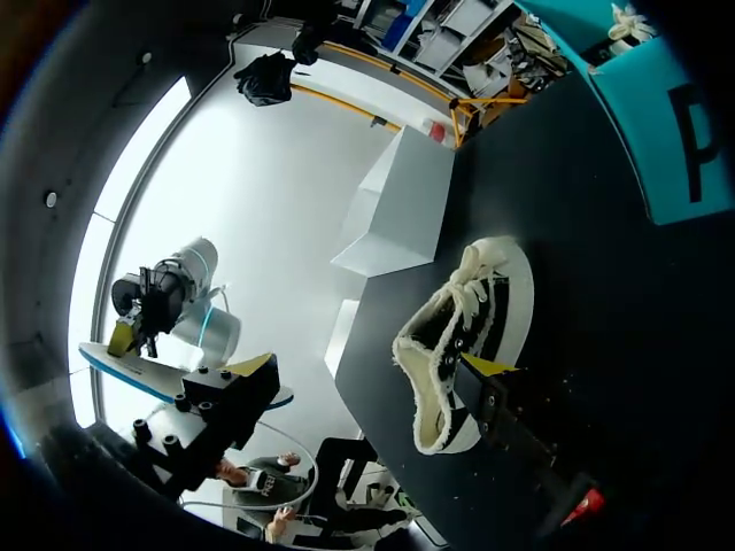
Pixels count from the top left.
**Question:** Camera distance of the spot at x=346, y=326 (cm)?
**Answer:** The spot at x=346, y=326 sits about 134.5 centimetres away.

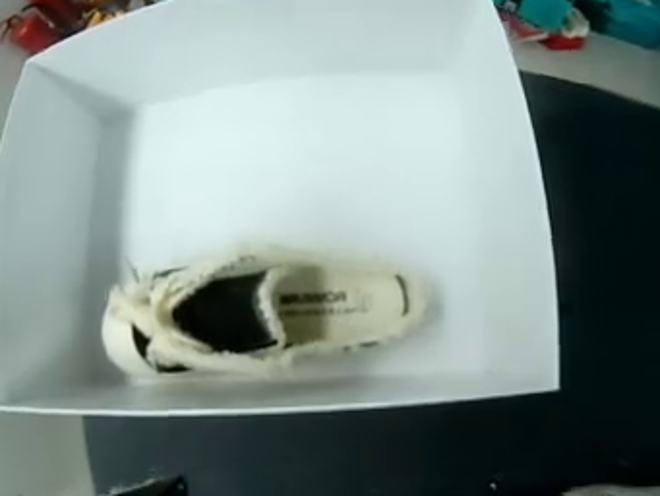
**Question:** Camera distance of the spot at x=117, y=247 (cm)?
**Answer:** The spot at x=117, y=247 sits about 36.2 centimetres away.

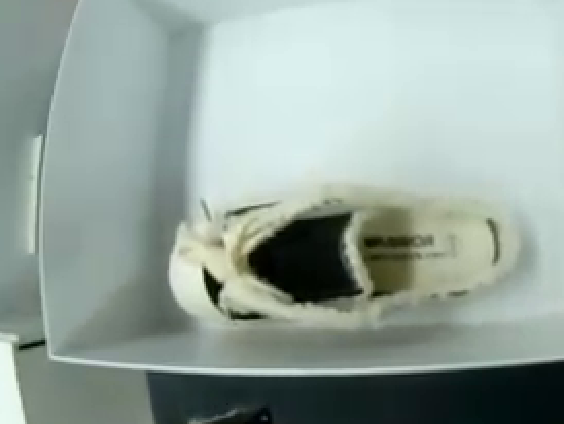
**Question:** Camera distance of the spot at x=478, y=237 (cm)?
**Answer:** The spot at x=478, y=237 sits about 27.9 centimetres away.

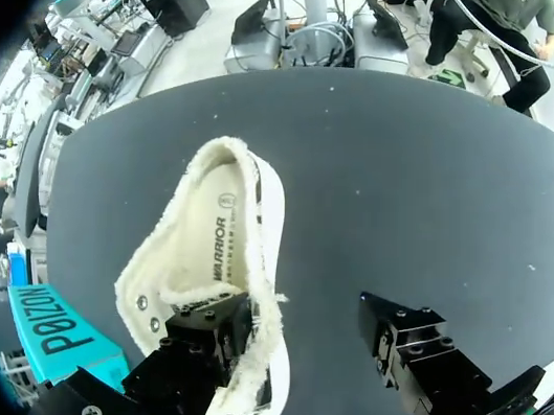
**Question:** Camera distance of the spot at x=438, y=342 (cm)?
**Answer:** The spot at x=438, y=342 sits about 5.4 centimetres away.

